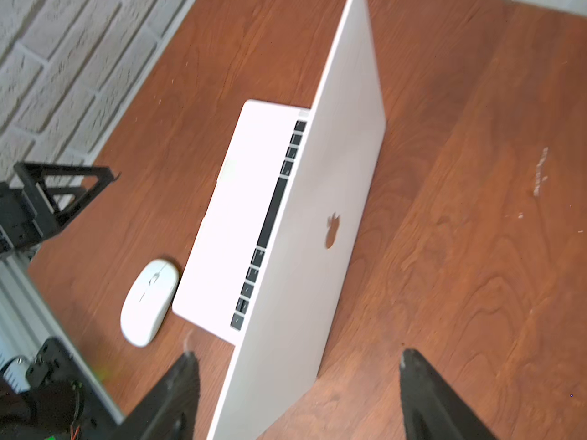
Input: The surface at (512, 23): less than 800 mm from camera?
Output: Yes.
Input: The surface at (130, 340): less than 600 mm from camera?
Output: Yes.
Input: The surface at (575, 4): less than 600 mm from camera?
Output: Yes.
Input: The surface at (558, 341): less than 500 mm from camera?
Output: Yes.
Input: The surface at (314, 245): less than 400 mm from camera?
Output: Yes.
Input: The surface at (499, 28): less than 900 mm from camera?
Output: Yes.
